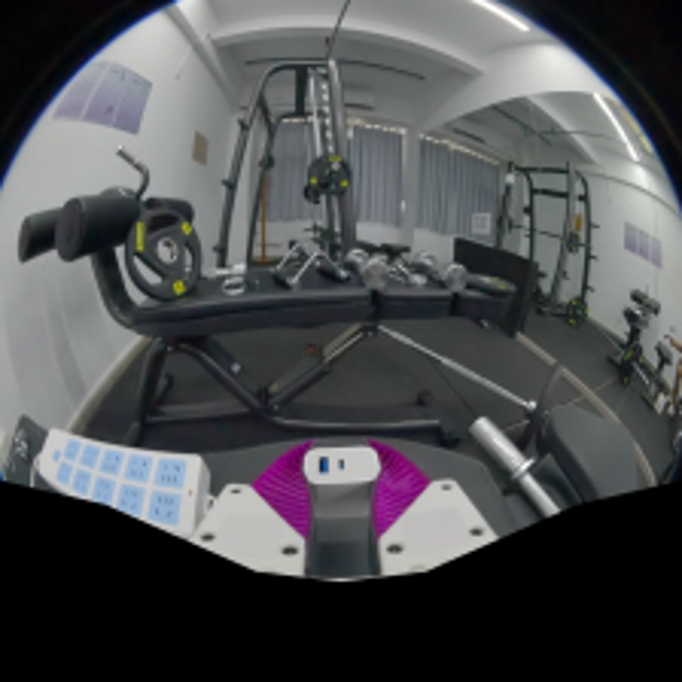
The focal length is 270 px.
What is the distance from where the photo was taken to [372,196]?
3.915 m

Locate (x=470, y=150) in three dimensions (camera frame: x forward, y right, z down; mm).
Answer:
(3623, 2461, -3607)

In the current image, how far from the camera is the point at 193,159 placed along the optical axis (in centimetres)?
180.2

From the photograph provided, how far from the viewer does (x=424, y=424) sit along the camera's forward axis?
36.70 inches

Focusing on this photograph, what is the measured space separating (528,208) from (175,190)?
5.289m

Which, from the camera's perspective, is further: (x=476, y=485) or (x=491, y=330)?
(x=491, y=330)

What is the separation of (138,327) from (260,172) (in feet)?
9.811

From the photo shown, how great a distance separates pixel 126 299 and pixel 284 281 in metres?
0.562

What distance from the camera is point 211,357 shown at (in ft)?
2.420

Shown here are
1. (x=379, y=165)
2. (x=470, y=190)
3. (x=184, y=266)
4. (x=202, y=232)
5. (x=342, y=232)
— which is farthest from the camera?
(x=470, y=190)

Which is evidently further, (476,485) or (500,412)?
(500,412)

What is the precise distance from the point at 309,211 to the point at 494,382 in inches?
142.07

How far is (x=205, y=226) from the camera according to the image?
2.568 meters

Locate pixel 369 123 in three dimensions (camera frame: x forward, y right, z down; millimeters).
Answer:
(3272, 472, -3579)

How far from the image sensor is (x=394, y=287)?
688 mm

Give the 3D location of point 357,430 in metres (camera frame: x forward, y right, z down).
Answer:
(0.911, 0.058, 0.323)

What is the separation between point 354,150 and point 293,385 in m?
4.212

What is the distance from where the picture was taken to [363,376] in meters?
1.380

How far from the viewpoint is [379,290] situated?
66.5cm

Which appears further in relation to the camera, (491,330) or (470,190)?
(470,190)

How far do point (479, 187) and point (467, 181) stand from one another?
312mm

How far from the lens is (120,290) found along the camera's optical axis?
62.5cm

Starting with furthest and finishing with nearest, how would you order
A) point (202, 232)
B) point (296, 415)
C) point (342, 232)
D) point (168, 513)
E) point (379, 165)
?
point (379, 165), point (202, 232), point (342, 232), point (296, 415), point (168, 513)
